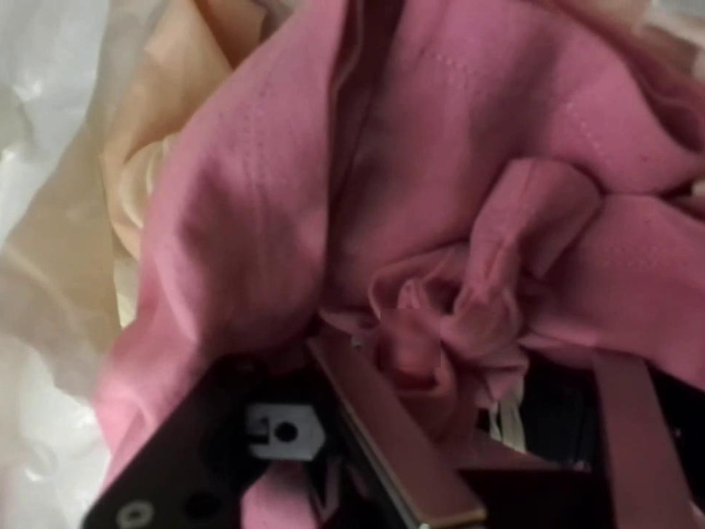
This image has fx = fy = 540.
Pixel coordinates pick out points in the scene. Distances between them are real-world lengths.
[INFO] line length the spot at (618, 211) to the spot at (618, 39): 3.6 centimetres
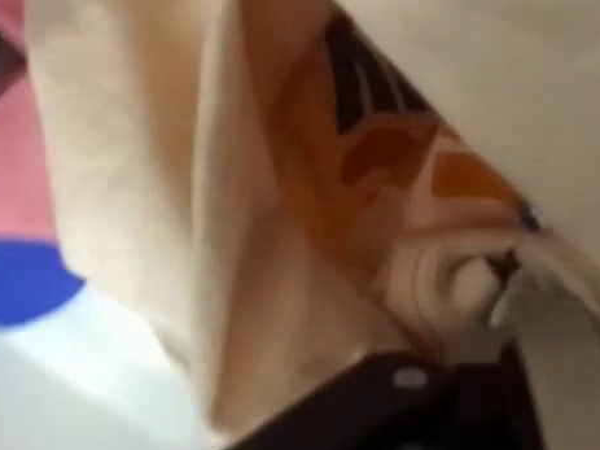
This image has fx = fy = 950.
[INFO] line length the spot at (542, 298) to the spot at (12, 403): 28.6 centimetres
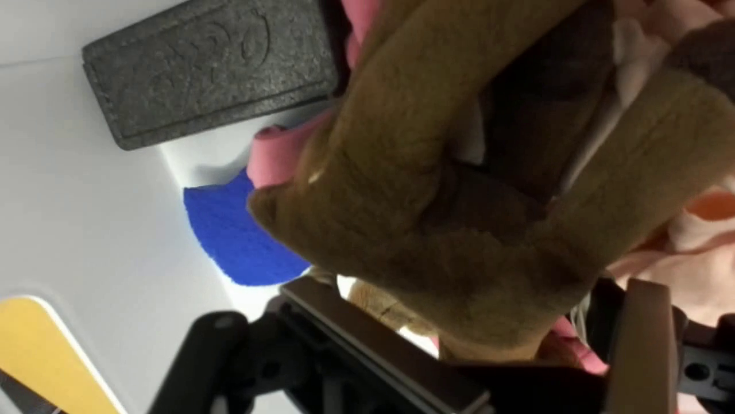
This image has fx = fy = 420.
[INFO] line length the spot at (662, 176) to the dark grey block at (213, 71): 16.5 centimetres
